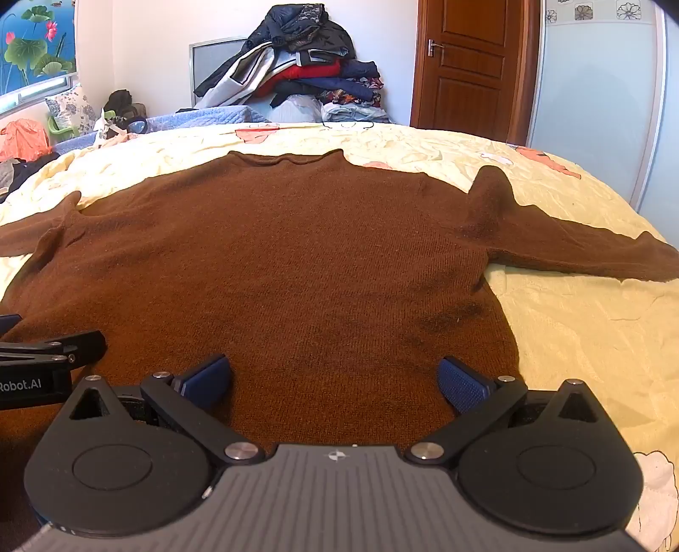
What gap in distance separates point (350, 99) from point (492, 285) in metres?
2.000

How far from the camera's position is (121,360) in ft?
0.464

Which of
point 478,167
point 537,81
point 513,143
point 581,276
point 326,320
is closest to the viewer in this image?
point 326,320

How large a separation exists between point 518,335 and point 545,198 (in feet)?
0.915

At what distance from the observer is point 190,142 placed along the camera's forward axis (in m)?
0.517

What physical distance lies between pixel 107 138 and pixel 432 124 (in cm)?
226.3

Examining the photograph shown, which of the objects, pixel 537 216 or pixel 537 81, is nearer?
pixel 537 216

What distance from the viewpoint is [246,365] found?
0.145m

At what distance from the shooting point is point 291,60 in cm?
156.1

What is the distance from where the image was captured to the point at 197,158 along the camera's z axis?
1.425 ft

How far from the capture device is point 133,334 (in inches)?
6.14

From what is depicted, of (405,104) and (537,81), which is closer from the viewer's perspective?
(537,81)

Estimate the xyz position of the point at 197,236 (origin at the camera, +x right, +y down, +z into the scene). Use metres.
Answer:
(-0.113, -0.040, 0.237)

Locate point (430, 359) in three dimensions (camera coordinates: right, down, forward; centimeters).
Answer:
(4.7, 3.6, 14.9)

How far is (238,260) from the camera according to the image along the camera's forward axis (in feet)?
0.697

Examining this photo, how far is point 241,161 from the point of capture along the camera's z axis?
1.251 ft

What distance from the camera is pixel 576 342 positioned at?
0.505 ft

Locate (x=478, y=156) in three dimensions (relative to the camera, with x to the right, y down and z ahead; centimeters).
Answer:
(24.4, -22.3, 47.2)

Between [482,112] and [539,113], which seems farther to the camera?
[482,112]

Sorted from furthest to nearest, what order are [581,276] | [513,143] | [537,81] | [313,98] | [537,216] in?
[313,98], [513,143], [537,81], [537,216], [581,276]

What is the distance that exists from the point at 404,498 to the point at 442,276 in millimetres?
169

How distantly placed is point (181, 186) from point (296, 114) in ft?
5.571

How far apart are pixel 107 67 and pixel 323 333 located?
130.91 inches
